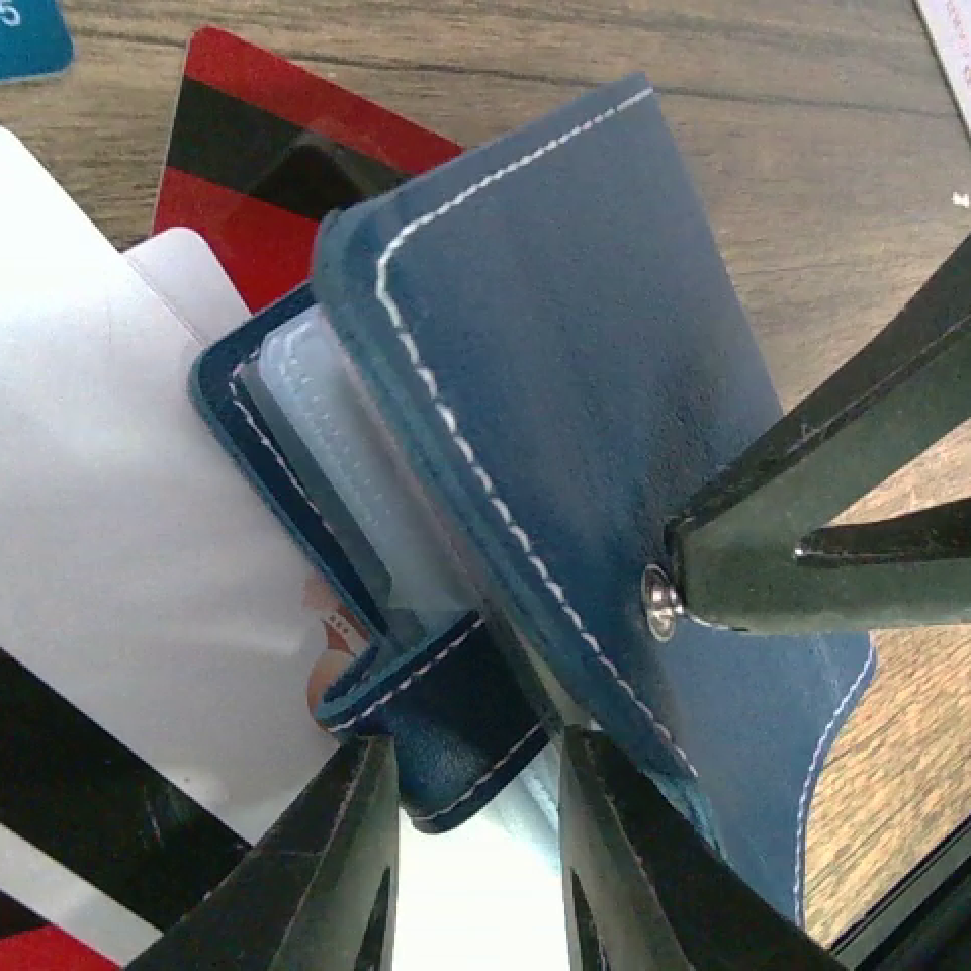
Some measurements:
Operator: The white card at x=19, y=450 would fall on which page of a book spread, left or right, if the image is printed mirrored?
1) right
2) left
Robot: 1)
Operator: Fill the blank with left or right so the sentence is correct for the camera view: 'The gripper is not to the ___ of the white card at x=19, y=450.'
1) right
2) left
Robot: 2)
